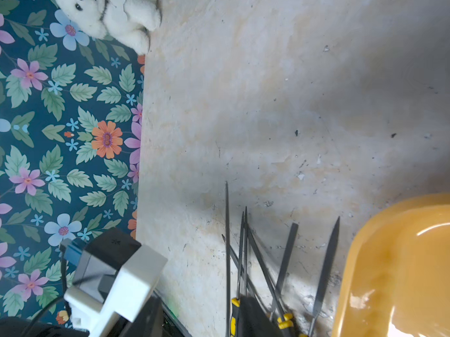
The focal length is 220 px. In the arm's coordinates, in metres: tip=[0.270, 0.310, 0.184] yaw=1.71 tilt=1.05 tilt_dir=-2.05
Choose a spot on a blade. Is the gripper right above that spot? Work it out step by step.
Blade: pixel (333, 242)
Going straight down, the gripper lands at: (358, 255)
Offset right in the picture ≈ -0.020 m
Offset up in the picture ≈ 0.009 m
Picture right, in the arm's axes = (cos(yaw), sin(yaw)) = (cos(1.71), sin(1.71)) = (-0.139, 0.990)
Picture up, in the arm's axes = (-sin(yaw), cos(yaw)) = (-0.990, -0.139)
Move = offset right × picture right + offset up × picture up = -0.020 × (-0.139, 0.990) + 0.009 × (-0.990, -0.139) = (-0.006, -0.021) m
New position = tip + move = (0.270, 0.310) + (-0.006, -0.021) = (0.264, 0.289) m
Length of the move = √((-0.006)² + (-0.021)²) = 0.022 m
Lined up (within 0.02 m)? 0.022 ≥ 0.02, so no
